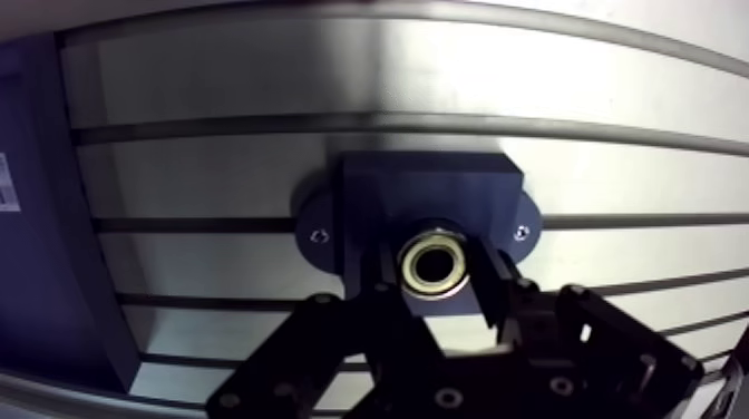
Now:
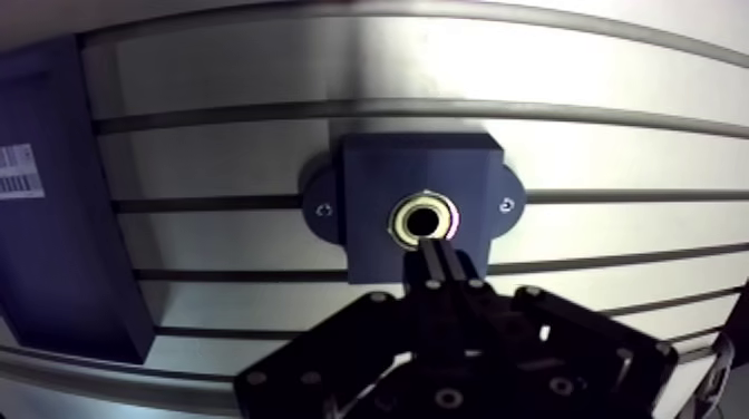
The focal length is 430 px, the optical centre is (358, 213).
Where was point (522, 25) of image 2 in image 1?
[546, 34]
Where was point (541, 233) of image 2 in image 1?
[556, 261]
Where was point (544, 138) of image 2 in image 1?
[565, 159]
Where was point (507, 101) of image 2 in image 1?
[528, 118]
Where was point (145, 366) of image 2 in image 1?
[130, 393]
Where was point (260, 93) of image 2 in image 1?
[255, 103]
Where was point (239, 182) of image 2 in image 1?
[230, 202]
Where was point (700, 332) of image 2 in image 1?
[710, 357]
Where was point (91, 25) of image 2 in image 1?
[72, 24]
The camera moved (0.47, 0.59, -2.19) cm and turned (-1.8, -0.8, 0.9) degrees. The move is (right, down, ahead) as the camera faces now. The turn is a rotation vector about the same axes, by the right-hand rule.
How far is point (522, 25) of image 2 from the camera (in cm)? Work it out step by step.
In image 1: (546, 34)
Lens distortion: too large to triangulate
Estimated depth ≈ 18.2 cm
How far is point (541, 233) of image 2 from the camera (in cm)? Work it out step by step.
In image 1: (556, 261)
Lens distortion: too large to triangulate
Estimated depth ≈ 24.1 cm
